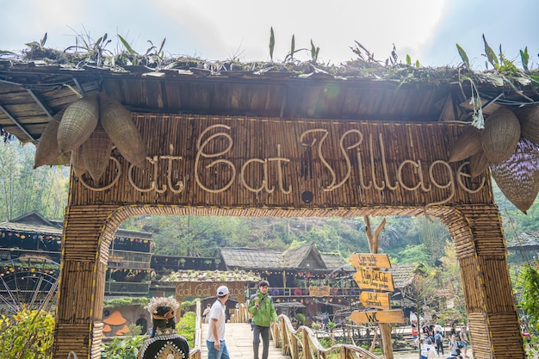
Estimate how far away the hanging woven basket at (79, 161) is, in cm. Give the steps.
Endpoints: (75, 149), (80, 176)
Real size ≈ 30.3 cm
Size in the image = √((80 − 75)² + (176 − 149)²) = 27 px
Focal length ≈ 380 px
Depth = focal length × real size ÷ size in the image = 380 × 30.3 ÷ 27 = 426.4 cm
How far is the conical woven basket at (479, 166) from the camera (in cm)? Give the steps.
Endpoints: (469, 172), (488, 162)
Real size ≈ 26.4 cm
Size in the image = √((488 − 469)² + (172 − 162)²) = 21 px
Depth = focal length × real size ÷ size in the image = 380 × 26.4 ÷ 21 = 477.7 cm
